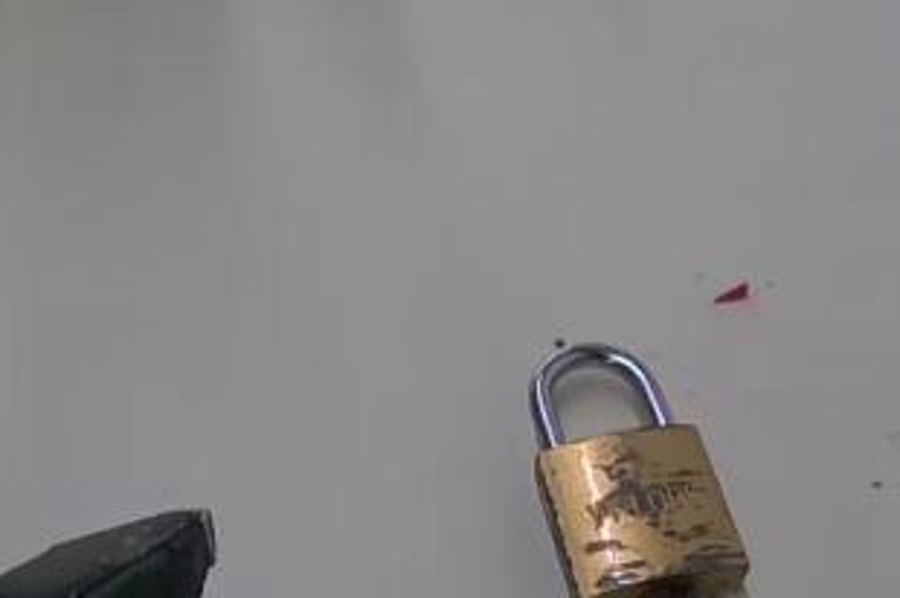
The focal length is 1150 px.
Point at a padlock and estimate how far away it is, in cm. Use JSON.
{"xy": [643, 529], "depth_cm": 15.2}
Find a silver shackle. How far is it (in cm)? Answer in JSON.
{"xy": [585, 355], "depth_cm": 17.7}
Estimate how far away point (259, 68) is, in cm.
21.4
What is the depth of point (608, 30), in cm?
22.7
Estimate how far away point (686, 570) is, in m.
0.149
